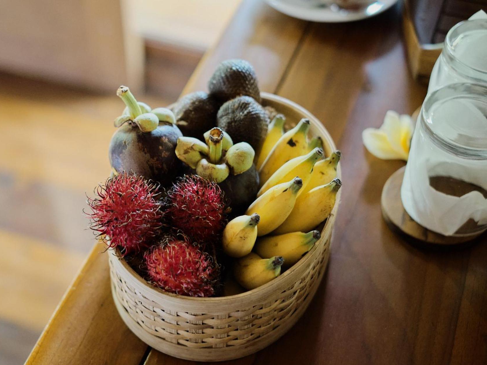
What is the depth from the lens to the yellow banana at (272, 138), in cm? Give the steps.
Edges: (279, 113), (260, 169)
True size across the line of sight ≈ 7.4 cm
Size in pixels = √((279 − 260)² + (169 − 113)²) = 59 px
Focal length ≈ 490 px
Depth = focal length × true size / size in pixels = 490 × 7.4 / 59 = 61.5 cm
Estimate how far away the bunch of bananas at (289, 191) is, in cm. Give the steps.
Edges: (308, 120), (238, 285)
True size across the line of sight ≈ 18.8 cm
Size in pixels = √((308 − 238)² + (285 − 120)²) = 179 px
Depth = focal length × true size / size in pixels = 490 × 18.8 / 179 = 51.5 cm
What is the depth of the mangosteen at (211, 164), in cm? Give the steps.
Edges: (180, 136), (250, 203)
True size across the line of sight ≈ 10.1 cm
Size in pixels = √((250 − 180)² + (203 − 136)²) = 97 px
Depth = focal length × true size / size in pixels = 490 × 10.1 / 97 = 51.0 cm
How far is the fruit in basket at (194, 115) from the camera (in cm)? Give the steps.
Edges: (200, 91), (201, 139)
True size across the line of sight ≈ 6.1 cm
Size in pixels = √((201 − 200)² + (139 − 91)²) = 48 px
Depth = focal length × true size / size in pixels = 490 × 6.1 / 48 = 62.3 cm
